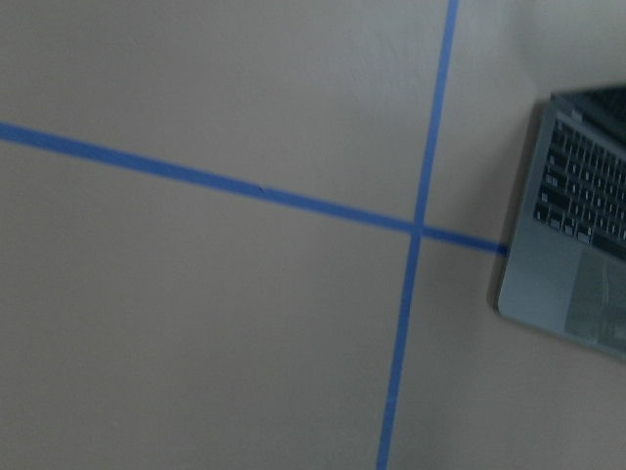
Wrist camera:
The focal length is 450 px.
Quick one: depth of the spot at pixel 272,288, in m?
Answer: 0.313 m.
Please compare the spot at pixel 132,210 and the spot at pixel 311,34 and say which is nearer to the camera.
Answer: The spot at pixel 132,210.
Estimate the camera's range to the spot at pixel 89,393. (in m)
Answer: 0.266 m.
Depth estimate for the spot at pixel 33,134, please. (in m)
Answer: 0.256 m.
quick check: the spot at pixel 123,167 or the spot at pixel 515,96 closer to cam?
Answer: The spot at pixel 123,167.
